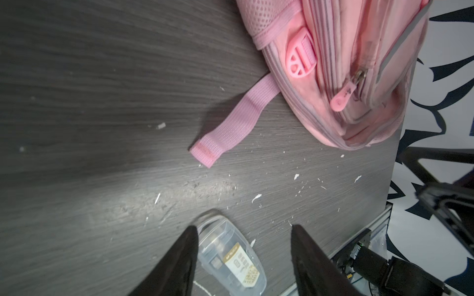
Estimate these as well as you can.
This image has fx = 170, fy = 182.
[request] Printing this photo line by line beginning at the top, would the pink webbing strap at [221, 140] start printing later than the plastic buckle at [302, 61]?
[reply] yes
[request] If a tool sweeps the plastic buckle at [302, 61] rightward in the camera image, does the plastic buckle at [302, 61] get closer to the pink webbing strap at [221, 140]?
[reply] no
[request] Rotate this image 180 degrees: would the plastic buckle at [302, 61] then appear lower than the pink webbing strap at [221, 140]?
[reply] yes
[request] Is the bag at [339, 48] closer to the image's right edge than to its left edge?
[reply] yes
[request] In a mirror-image copy of this photo, is the pink webbing strap at [221, 140] to the left or right of the plastic buckle at [302, 61]?
[reply] right
[request] If the image were rotated by four quarter turns, would the bag at [339, 48] sit on the left or right?
[reply] right
